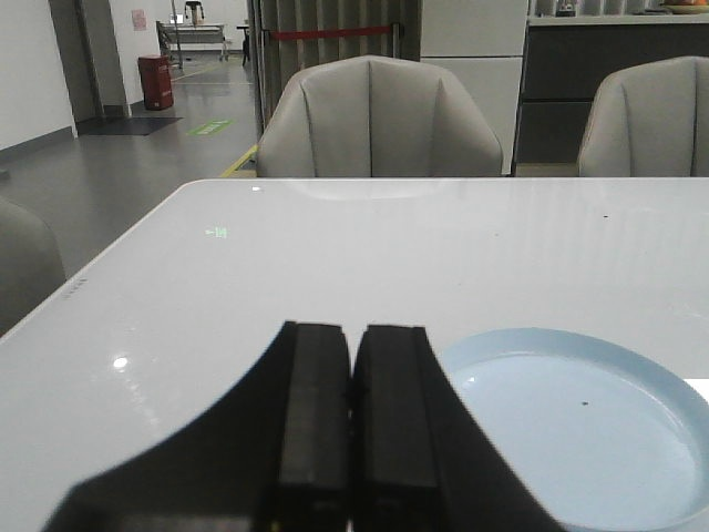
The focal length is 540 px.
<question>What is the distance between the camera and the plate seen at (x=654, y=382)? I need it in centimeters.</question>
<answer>39.9cm</answer>
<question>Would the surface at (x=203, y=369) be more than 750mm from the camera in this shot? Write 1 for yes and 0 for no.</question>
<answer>0</answer>
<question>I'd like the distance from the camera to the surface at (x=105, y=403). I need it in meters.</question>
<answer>0.399m</answer>
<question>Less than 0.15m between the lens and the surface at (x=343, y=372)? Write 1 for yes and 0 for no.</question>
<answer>1</answer>
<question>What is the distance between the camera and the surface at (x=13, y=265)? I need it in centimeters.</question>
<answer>70.5cm</answer>
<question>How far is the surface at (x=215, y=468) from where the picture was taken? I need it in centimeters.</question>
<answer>6.9cm</answer>
